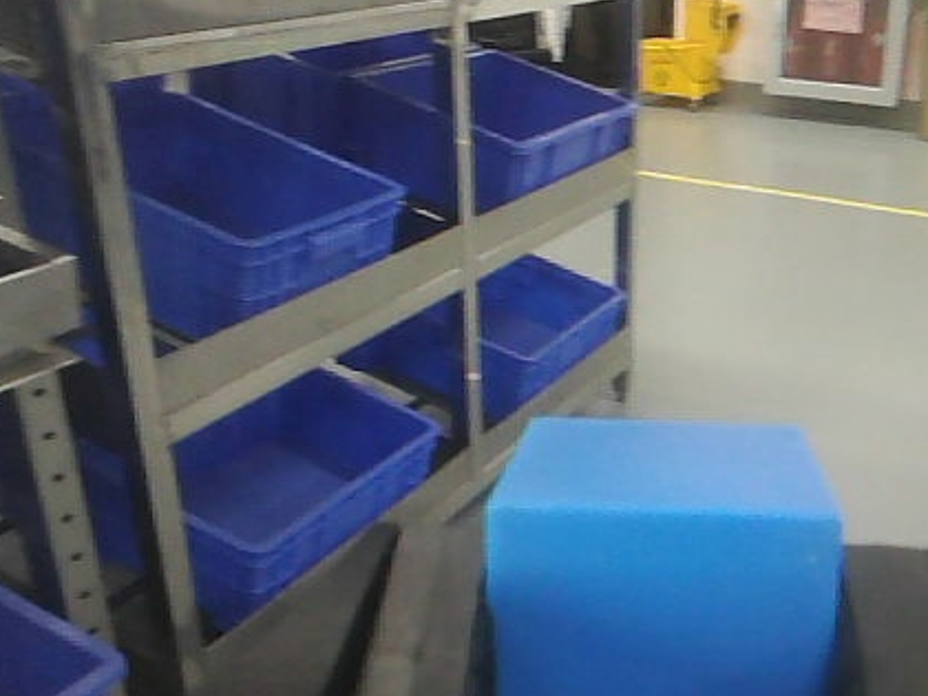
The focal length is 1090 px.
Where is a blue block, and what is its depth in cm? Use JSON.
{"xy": [668, 551], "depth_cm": 10.1}
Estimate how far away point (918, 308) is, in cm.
301.1
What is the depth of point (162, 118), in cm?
150.5
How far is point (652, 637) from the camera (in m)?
0.10
